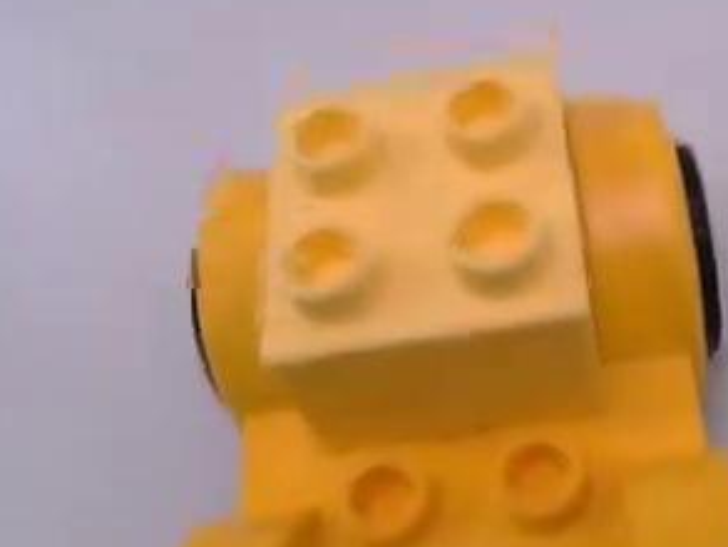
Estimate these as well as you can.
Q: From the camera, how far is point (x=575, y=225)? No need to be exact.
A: approx. 9 centimetres
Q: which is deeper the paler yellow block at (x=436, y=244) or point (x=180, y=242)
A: point (x=180, y=242)
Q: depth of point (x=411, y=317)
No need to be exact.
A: approx. 9 centimetres
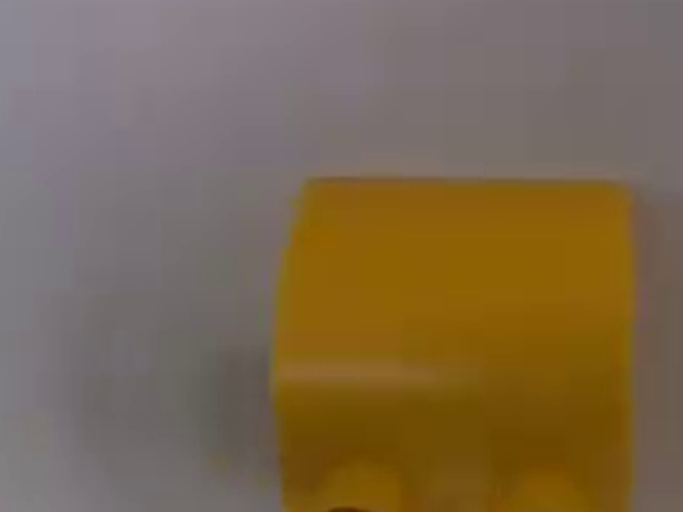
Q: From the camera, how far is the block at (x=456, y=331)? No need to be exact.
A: approx. 8 centimetres
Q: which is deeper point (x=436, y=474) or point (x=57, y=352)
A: point (x=57, y=352)
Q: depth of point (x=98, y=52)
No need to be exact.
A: approx. 10 centimetres
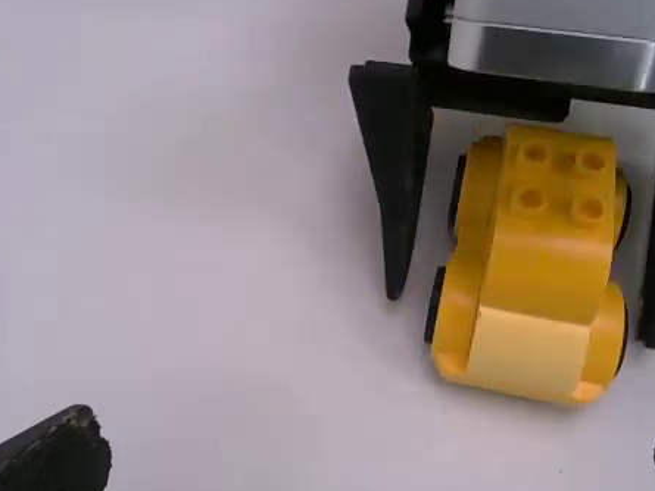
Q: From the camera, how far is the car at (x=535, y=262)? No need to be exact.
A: approx. 16 centimetres
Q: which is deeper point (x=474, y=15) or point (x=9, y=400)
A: point (x=9, y=400)
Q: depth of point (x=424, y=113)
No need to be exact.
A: approx. 18 centimetres
